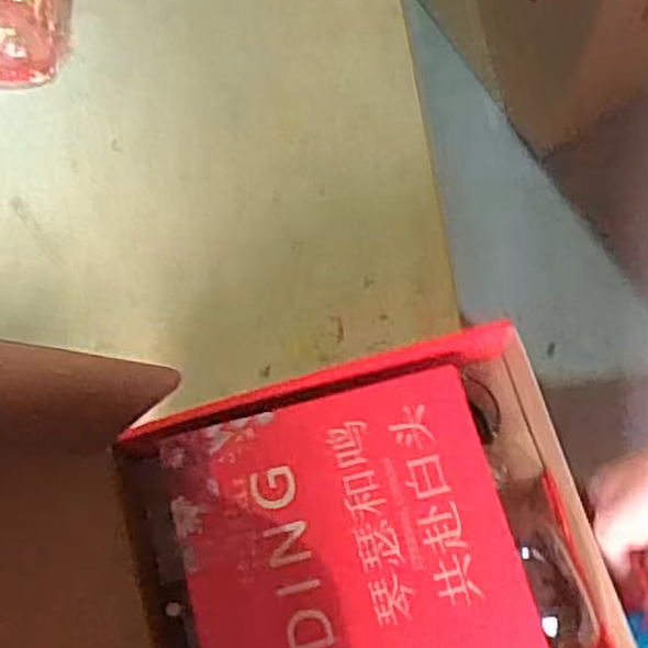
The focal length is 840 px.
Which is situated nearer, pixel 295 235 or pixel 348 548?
pixel 348 548

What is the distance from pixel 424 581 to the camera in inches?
19.93

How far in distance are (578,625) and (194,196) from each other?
0.45 m

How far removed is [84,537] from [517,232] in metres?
1.10

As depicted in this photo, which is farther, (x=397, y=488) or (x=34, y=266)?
(x=34, y=266)

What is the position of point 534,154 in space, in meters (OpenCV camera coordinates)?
(0.389, -0.313, 1.551)

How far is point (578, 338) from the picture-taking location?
55.93 inches

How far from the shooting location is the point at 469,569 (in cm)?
50.9

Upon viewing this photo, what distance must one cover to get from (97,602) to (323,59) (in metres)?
0.52

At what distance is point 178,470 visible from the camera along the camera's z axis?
1.725ft

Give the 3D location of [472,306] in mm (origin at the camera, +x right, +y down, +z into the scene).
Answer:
(252, -28, 1412)

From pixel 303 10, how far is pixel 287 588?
53.6 centimetres

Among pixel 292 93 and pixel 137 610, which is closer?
pixel 137 610

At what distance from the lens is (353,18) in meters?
0.80

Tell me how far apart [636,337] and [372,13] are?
85.9 cm

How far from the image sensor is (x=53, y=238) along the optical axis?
0.72 m

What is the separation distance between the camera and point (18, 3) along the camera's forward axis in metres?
0.78

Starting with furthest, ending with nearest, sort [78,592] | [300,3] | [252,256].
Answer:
[300,3] > [252,256] > [78,592]

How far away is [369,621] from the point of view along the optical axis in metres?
0.50

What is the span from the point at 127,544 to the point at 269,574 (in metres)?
0.09

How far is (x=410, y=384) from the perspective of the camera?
0.55 metres

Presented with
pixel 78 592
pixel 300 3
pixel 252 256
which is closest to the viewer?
pixel 78 592

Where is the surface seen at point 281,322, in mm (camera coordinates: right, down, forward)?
(-34, -1, 684)
